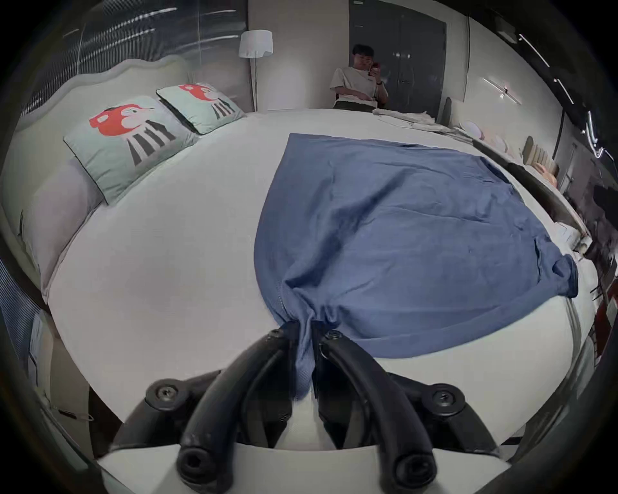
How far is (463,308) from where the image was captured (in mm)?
124

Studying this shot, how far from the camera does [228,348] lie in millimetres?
118

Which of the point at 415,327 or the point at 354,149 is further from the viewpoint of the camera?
the point at 354,149

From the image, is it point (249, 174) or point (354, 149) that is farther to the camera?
point (354, 149)

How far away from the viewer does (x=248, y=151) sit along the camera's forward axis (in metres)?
0.37

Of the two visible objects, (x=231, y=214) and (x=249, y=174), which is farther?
(x=249, y=174)

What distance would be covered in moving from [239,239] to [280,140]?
0.35 metres

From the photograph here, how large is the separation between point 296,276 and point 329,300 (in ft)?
0.11

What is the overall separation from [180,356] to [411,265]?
222 millimetres

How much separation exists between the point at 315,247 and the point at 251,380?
0.13 metres

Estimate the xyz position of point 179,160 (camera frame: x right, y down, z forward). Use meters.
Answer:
(-0.366, -0.241, 0.393)

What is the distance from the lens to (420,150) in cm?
35.4

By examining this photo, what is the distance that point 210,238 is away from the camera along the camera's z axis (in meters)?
0.19

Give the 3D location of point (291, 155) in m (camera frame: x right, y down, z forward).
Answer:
(-0.035, -0.173, 0.321)

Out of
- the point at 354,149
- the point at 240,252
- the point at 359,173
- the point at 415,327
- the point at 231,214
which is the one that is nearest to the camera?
the point at 415,327

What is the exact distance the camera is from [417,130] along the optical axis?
2.116 ft

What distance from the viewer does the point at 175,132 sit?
41.5cm

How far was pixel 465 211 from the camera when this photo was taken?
20.5 centimetres

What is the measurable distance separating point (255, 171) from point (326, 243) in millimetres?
203

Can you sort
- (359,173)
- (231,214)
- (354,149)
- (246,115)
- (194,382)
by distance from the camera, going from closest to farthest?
1. (194,382)
2. (231,214)
3. (359,173)
4. (354,149)
5. (246,115)

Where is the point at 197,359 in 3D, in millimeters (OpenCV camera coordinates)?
(-89, 90, 109)

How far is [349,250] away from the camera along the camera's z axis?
0.560 ft

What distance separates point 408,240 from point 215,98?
1084 millimetres
